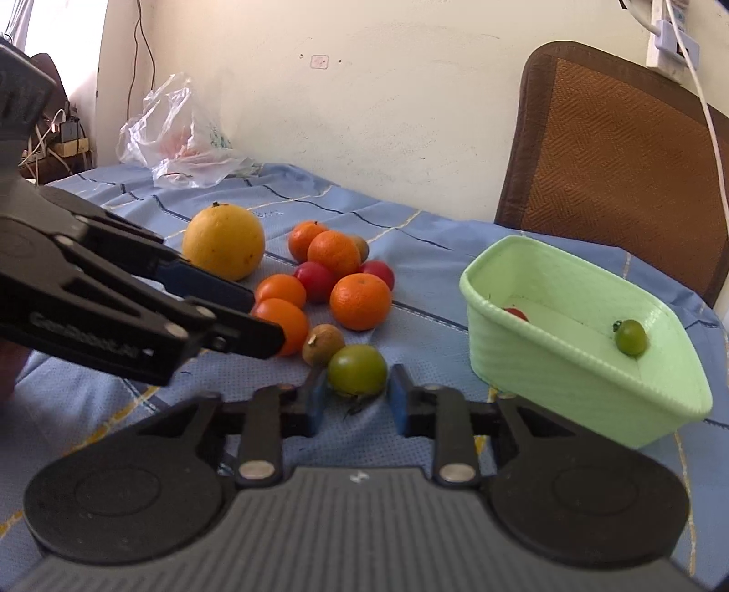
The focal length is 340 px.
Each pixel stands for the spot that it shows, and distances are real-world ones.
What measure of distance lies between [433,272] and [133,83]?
89.6 centimetres

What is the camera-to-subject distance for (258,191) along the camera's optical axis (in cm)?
46.4

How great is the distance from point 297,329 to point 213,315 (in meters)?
0.062

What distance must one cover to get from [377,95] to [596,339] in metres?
0.428

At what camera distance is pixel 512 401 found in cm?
8.4

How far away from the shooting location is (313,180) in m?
0.529

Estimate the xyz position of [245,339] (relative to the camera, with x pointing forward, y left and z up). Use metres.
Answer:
(0.135, 0.046, -0.020)

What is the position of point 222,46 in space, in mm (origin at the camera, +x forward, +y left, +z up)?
(515, 270, 496)

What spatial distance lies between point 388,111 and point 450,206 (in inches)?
6.57

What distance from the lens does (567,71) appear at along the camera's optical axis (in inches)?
11.21

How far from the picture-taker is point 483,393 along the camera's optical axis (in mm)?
176

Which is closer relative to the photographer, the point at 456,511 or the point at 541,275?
the point at 456,511

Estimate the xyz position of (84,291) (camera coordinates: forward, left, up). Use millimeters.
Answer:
(76, 79, 0)

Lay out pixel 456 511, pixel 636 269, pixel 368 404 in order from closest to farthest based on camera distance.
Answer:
pixel 456 511, pixel 368 404, pixel 636 269

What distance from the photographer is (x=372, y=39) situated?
404mm

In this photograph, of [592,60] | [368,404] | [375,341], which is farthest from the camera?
[592,60]

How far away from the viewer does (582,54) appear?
0.867 feet

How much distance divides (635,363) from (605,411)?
12.0 centimetres

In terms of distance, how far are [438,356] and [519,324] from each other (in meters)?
0.065

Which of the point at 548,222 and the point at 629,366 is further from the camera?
the point at 548,222

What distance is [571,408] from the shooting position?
152mm

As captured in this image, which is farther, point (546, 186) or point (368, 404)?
point (546, 186)

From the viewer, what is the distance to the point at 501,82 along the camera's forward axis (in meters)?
0.354
